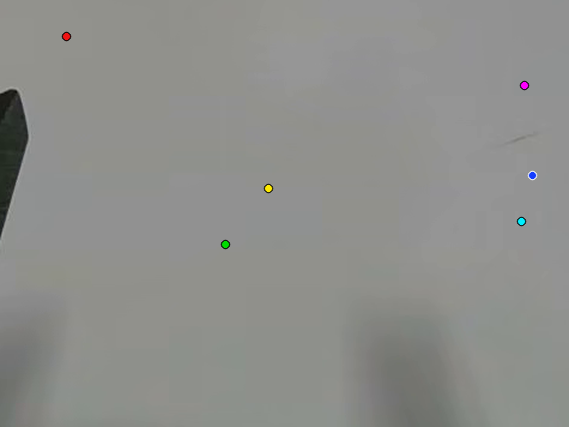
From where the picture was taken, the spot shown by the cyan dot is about twenty-five centimetres away.
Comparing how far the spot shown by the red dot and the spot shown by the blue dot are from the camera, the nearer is the spot shown by the blue dot.
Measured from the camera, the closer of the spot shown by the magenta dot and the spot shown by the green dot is the spot shown by the green dot.
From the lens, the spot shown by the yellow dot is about twenty-six centimetres away.
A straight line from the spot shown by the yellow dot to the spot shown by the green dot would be three centimetres long.
